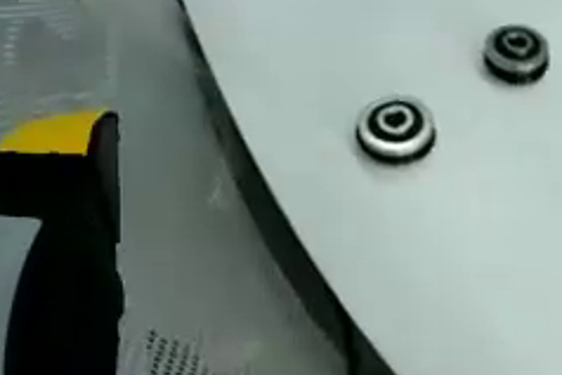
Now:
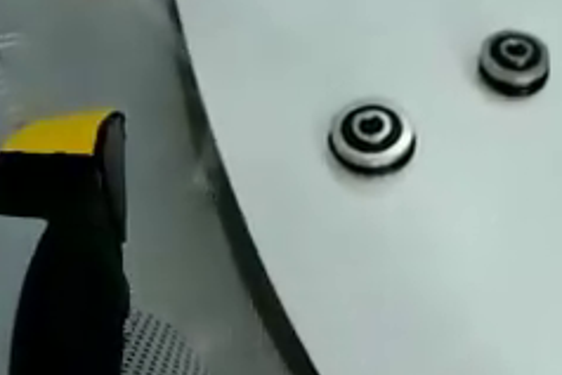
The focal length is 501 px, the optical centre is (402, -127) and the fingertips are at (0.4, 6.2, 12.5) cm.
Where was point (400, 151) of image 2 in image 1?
[422, 141]
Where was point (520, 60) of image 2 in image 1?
[522, 50]
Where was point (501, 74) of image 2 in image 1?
[506, 64]
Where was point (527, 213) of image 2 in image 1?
[543, 189]
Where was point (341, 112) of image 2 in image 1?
[366, 108]
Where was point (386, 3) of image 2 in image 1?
[391, 8]
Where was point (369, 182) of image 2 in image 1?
[395, 171]
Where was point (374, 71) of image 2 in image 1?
[386, 69]
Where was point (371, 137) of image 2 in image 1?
[396, 130]
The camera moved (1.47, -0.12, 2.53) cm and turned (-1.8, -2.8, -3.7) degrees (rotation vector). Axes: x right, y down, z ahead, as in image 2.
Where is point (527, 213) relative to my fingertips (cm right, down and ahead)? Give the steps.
Match in image 1: (543, 189)
Lens distortion: too large to triangulate
Depth ≈ 19.7 cm
Right of the camera ≈ 6.1 cm
Down from the camera ≈ 16.5 cm
Offset = (right, down, depth) − fingertips = (6.1, 16.5, 19.7) − (0.4, 6.2, 12.5) = (5.7, 10.3, 7.2) cm
Between the fingers? no
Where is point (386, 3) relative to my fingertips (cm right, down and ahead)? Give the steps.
Match in image 1: (391, 8)
Lens distortion: small
Corrected for the turn = (391, 8) rotated by (1.8, 2.8, 3.7) degrees = (407, -9)
Disparity in x = 407 − 386 = 21 px
Pixels from centre = 407 − 402 = 5 px
Depth = (focal length × move right − pixels from centre × move ahead) / disparity = (501 × 1.47 − 5 × 2.53) / 21 = (736.47 − 12.65) / 21 = 723.82 / 21 = 34.5 cm
Right of the camera ≈ -1.2 cm
Down from the camera ≈ 9.2 cm
Offset = (right, down, depth) − fingertips = (-1.2, 9.2, 34.5) − (0.4, 6.2, 12.5) = (-1.6, 3.0, 22.0) cm
Between the fingers? no
